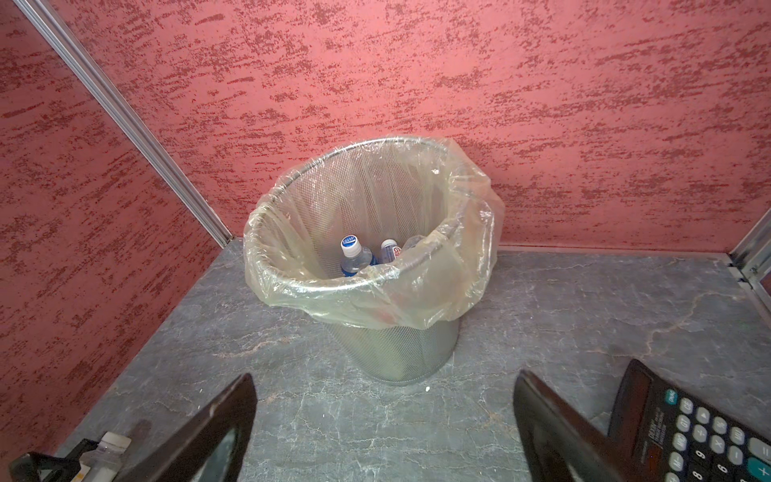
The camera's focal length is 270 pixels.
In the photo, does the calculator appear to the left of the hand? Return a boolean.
false
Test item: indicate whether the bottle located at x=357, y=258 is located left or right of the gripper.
left
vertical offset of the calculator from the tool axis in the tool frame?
9 inches down
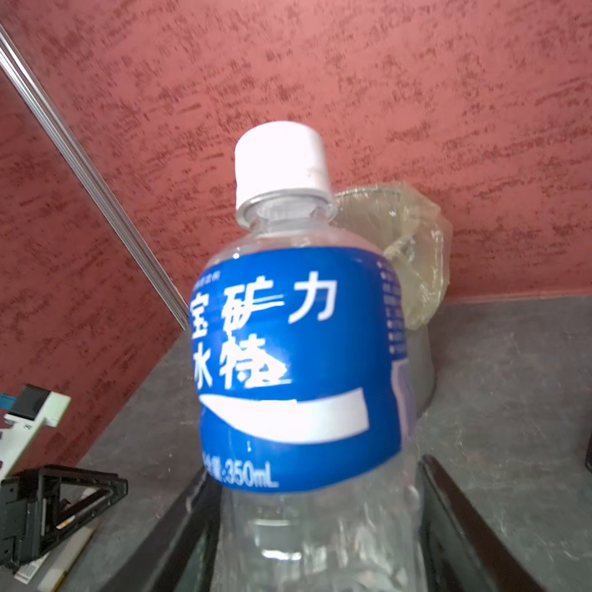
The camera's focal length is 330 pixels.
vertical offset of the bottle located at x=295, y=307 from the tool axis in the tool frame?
2 inches up
